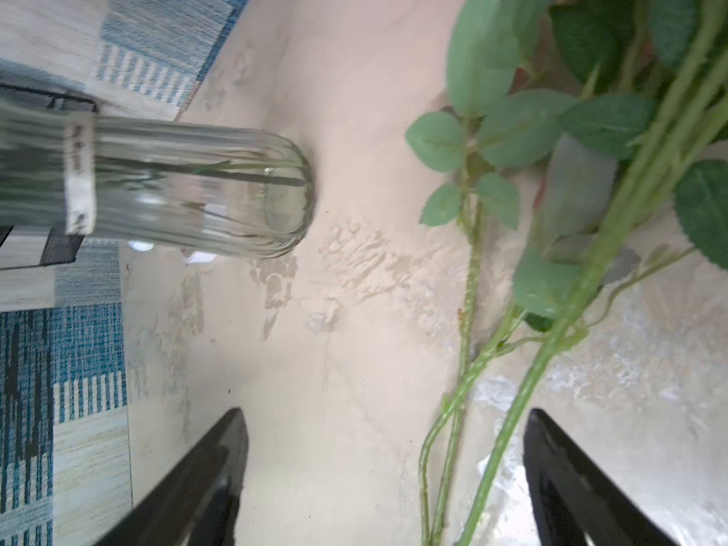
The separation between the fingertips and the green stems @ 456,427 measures 4.8 in.
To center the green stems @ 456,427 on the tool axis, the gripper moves 1.3 in right and 3.6 in down.
